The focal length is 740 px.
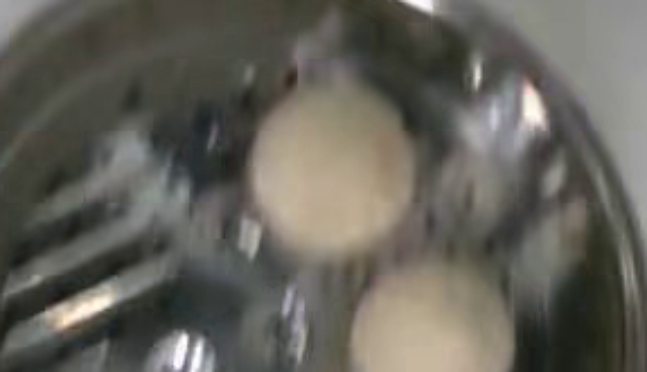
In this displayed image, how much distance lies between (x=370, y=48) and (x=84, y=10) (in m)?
0.137

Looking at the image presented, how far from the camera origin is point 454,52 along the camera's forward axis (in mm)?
334

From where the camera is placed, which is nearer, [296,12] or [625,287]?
[625,287]

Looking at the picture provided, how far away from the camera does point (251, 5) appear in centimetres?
33.0

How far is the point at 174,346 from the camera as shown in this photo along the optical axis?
328 millimetres

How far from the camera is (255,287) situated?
0.340 m

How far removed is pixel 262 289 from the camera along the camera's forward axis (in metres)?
0.340

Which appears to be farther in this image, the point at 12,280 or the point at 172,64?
the point at 172,64

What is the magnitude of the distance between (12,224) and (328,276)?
0.467ft

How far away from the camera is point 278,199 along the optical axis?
33.1 centimetres

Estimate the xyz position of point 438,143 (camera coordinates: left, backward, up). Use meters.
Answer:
(-0.054, -0.357, 0.020)

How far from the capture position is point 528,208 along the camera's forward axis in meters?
0.338

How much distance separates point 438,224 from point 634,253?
87mm

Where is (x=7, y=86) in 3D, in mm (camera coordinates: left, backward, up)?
(115, -271, 36)

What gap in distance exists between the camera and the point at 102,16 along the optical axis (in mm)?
288

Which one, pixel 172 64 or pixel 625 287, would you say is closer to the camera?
pixel 625 287

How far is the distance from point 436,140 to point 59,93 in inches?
6.84

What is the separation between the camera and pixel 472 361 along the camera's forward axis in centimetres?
30.8

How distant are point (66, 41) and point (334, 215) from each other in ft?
0.425

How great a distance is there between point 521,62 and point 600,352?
126mm

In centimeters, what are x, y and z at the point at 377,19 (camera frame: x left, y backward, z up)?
(-2.4, -33.7, 7.3)
